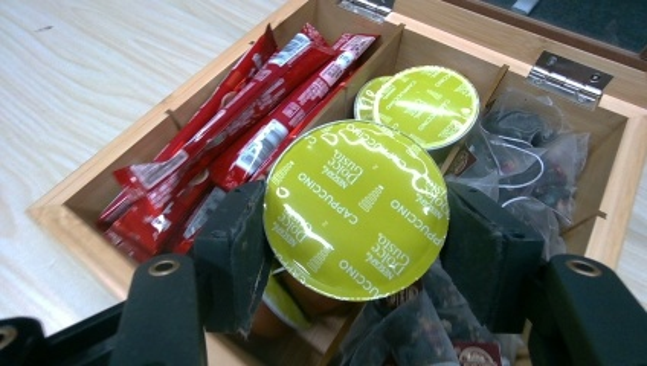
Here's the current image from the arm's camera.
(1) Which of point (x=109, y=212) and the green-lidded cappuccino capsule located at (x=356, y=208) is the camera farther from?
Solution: Point (x=109, y=212)
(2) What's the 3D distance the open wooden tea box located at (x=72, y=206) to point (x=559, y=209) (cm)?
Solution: 24 centimetres
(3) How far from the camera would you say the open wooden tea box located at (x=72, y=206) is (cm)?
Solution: 16 centimetres
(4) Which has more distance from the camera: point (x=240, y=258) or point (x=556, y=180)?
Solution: Point (x=556, y=180)
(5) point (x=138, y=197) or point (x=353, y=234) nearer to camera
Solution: Point (x=353, y=234)
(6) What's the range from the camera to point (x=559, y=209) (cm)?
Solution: 17 centimetres
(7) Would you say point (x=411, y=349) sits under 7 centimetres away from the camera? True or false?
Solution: False
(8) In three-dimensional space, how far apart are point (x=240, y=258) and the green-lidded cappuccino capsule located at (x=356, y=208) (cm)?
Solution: 3 centimetres
